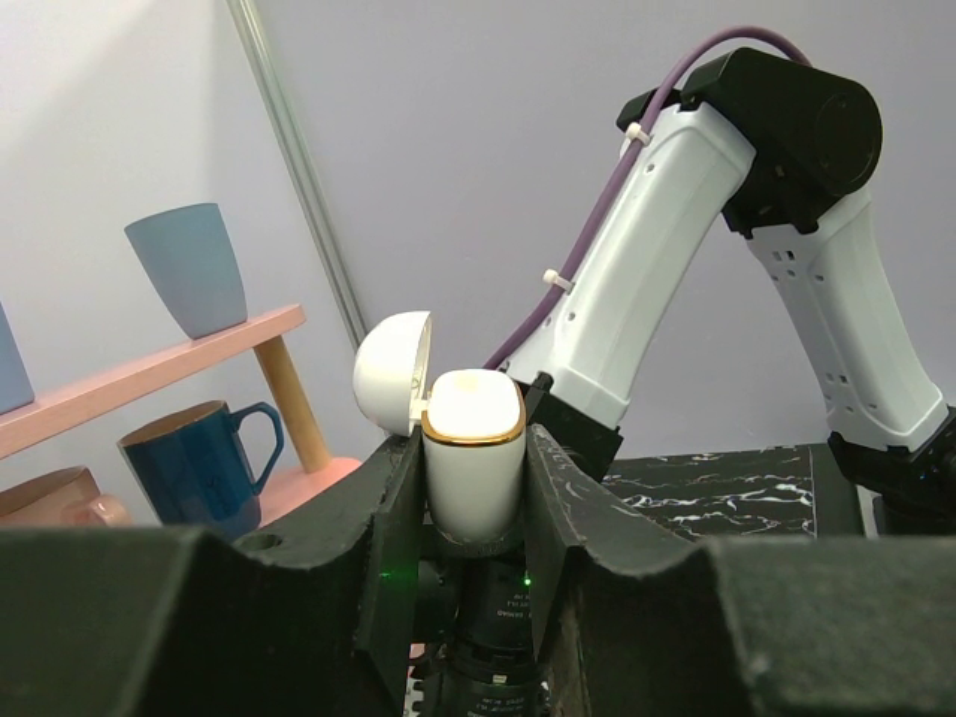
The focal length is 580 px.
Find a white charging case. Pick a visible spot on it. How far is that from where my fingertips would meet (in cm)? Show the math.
Where the fingertips would meet: at (472, 439), depth ~ 14.9 cm
White charging case: at (469, 414), depth ~ 12.1 cm
Ahead = object depth - fingertip depth = 12.1 - 14.9 = -2.8 cm
Right of the fingertips ~ 0.0 cm
Down from the fingertips ~ -0.9 cm
Straight-line distance = sqrt(ahead**2 + right**2 + down**2) = sqrt((-2.8)**2 + 0.0**2 + (-0.9)**2) = 2.9 cm
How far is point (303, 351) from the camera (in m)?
0.965
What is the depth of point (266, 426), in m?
0.888
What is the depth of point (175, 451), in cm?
43.8
